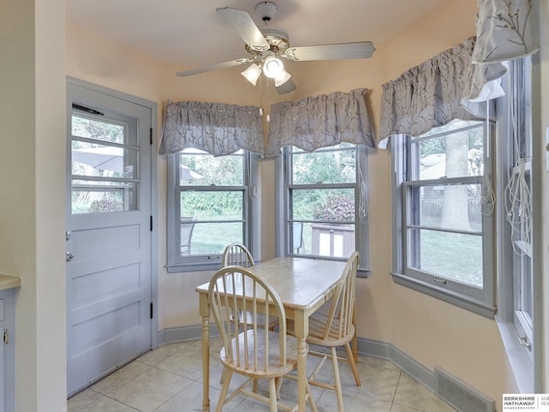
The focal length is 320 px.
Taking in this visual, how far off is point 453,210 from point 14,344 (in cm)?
265

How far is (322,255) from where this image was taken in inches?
123

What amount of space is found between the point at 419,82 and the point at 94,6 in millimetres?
2228

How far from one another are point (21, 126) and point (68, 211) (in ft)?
2.76

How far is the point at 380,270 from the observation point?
2.76 meters

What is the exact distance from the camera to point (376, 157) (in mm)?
2766

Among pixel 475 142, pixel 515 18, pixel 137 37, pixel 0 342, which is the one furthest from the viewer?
pixel 137 37

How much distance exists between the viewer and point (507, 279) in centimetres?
177

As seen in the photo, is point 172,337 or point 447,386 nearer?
point 447,386

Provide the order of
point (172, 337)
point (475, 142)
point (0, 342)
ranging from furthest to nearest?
point (172, 337) > point (475, 142) > point (0, 342)

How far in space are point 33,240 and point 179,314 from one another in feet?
5.84

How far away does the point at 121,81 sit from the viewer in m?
2.59

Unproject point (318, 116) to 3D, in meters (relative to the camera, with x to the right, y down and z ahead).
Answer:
(0.39, -0.80, 2.91)

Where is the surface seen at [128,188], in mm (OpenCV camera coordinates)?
(-1237, -147, 2702)

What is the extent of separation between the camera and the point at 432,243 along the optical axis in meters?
2.41

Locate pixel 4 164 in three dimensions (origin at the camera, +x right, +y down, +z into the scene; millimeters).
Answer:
(-1376, -211, 1601)

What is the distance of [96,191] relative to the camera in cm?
245

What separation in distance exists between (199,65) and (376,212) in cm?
214

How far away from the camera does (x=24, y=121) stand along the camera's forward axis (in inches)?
59.5

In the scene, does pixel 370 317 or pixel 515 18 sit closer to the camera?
pixel 515 18

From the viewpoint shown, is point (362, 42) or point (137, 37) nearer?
point (362, 42)

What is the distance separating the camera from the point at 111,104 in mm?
2494

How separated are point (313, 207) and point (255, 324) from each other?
166cm
